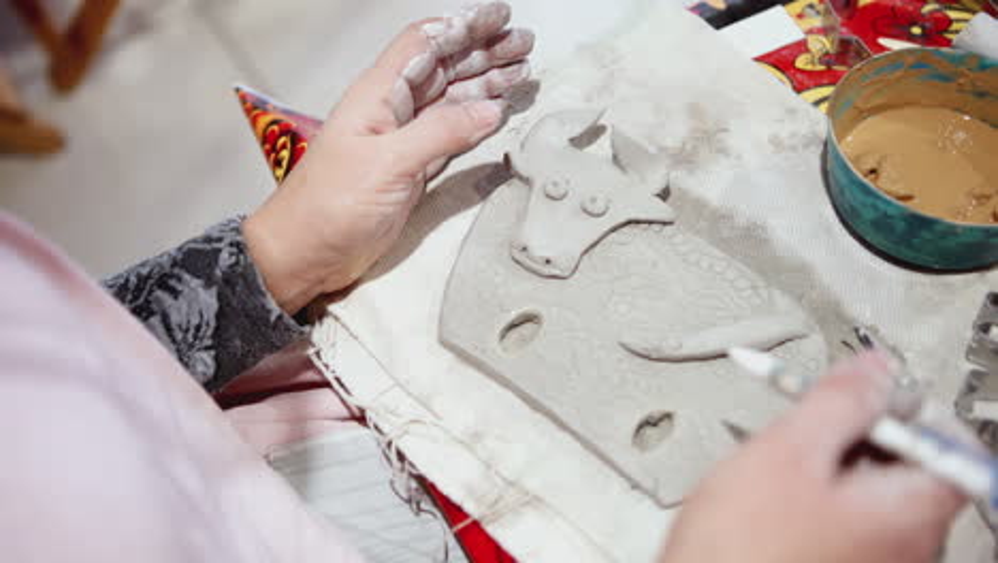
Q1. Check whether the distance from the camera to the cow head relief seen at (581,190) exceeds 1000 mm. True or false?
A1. False.

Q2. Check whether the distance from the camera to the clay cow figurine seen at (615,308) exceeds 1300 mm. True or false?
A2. False.

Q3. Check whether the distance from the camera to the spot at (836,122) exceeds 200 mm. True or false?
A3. True.

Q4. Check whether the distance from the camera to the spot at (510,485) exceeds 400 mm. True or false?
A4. True.

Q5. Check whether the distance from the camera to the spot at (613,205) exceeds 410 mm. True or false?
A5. True.

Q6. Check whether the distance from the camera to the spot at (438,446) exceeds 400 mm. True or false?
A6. True.

